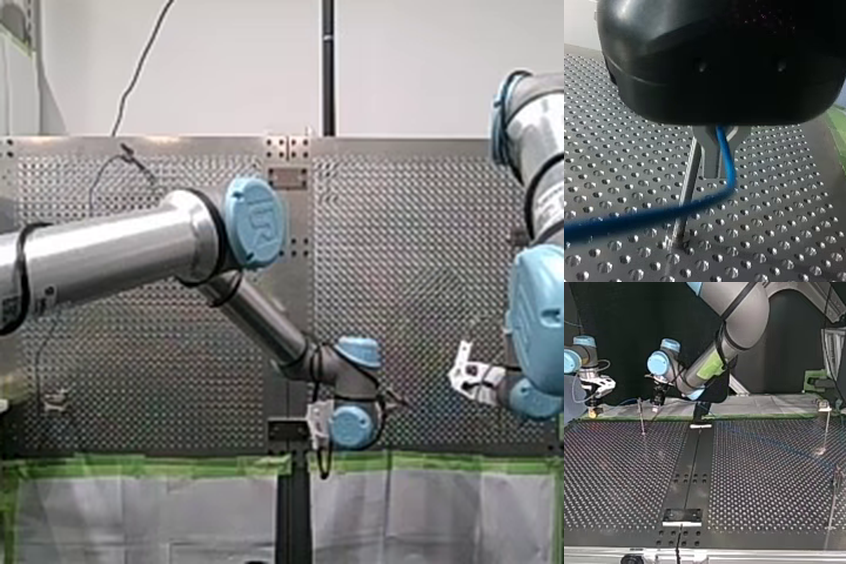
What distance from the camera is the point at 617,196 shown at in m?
0.284

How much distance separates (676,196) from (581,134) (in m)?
0.133

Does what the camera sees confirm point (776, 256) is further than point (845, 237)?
No

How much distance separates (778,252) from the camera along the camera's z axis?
0.866 feet

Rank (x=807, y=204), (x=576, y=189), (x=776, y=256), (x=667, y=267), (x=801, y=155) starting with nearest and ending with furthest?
1. (x=667, y=267)
2. (x=776, y=256)
3. (x=576, y=189)
4. (x=807, y=204)
5. (x=801, y=155)

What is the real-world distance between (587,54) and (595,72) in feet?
0.310

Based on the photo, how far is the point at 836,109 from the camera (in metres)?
0.626

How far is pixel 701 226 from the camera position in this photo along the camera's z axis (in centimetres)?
27.5

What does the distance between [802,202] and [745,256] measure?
0.103m

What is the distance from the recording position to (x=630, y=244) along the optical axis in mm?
240

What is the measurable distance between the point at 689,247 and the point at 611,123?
0.666ft

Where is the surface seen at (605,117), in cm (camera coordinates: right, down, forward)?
(-11.5, -2.7, 41.1)

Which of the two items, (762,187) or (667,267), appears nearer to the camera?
(667,267)

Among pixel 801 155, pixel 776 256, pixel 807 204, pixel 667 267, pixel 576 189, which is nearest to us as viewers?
pixel 667 267

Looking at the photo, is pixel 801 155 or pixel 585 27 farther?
pixel 585 27

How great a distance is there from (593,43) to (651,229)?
3.221ft

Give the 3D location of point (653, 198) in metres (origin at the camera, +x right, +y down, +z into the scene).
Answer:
(-0.042, 0.047, 0.292)

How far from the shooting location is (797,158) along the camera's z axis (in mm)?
417

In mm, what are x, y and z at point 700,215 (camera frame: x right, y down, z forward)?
(-3, 60, 284)

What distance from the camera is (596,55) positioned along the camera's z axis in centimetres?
63.1

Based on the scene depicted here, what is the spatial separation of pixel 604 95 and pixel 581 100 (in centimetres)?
3.8

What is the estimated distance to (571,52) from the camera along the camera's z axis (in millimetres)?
623

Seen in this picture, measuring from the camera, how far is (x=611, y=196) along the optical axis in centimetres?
28.2
